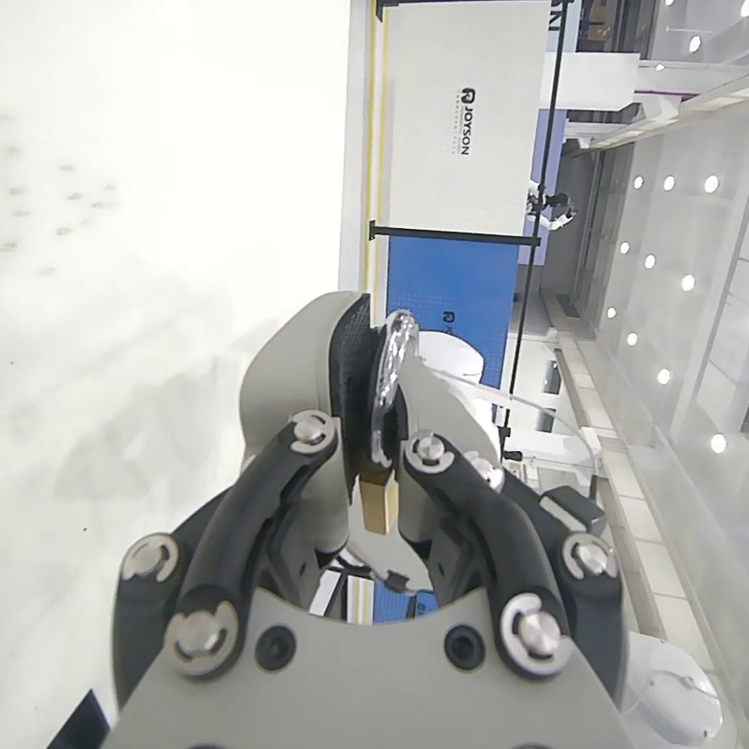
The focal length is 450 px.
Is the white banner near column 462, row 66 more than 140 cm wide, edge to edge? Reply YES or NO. NO
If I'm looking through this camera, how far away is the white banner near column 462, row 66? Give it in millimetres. approx. 2970 mm
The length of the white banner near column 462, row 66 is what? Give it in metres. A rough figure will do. approx. 1.48 m
